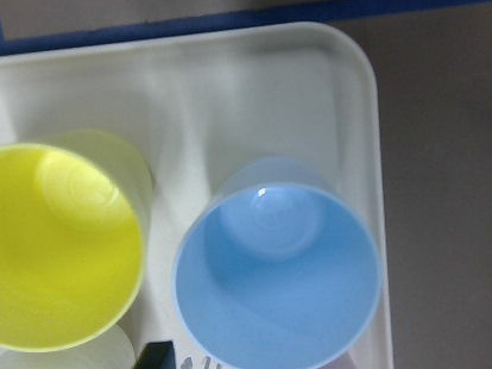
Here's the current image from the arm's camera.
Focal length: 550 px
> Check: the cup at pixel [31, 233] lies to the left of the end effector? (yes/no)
yes
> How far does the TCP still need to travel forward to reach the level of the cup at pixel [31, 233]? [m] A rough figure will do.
0.08m
